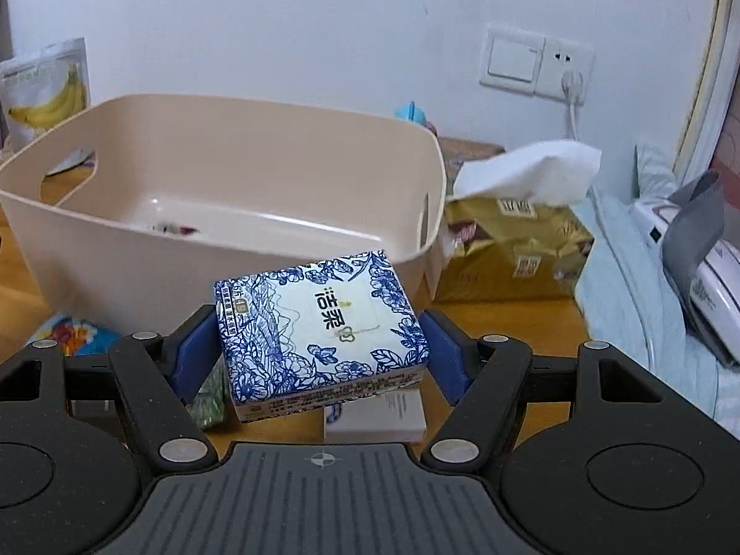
Operator: Cropping steadily from the right border, which object starts losing pixels first: the blue-and-white tissue pack or the green packet at (209,402)?
Robot: The blue-and-white tissue pack.
Operator: After turning the printed photo 180 degrees, which side of the blue-and-white tissue pack is the blue packet at (71,331) on, right or left?
Robot: Right.
Operator: Which vertical edge of the frame is not the closest one to the blue packet at (71,331), left or right?
Robot: Right.
Operator: If you stood opposite the camera facing the lens, which side is the gold tissue box at (511,251) on, right or left?
Robot: Left.
